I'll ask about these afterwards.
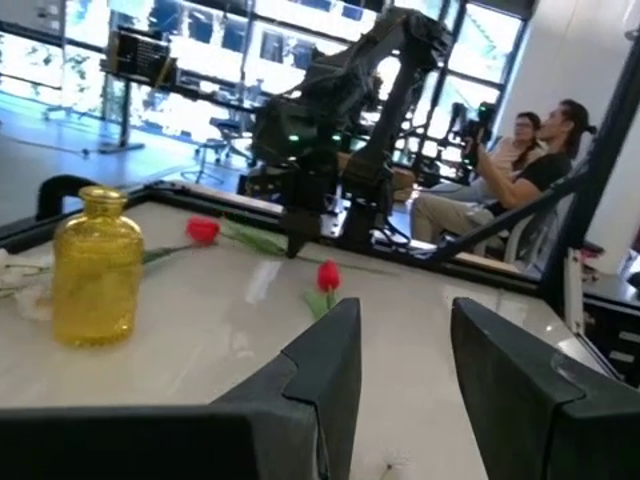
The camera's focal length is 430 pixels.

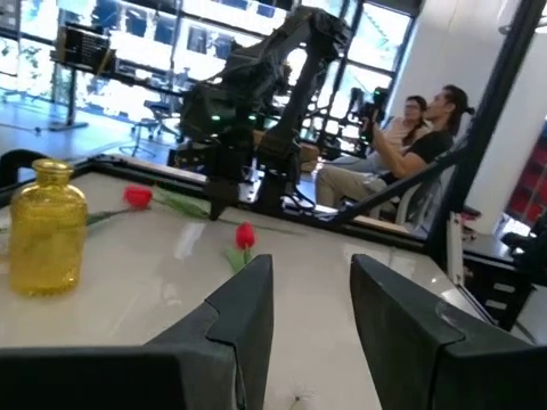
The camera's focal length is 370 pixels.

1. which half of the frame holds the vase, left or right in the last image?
Left.
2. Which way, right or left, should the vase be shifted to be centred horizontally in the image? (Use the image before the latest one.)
Right.
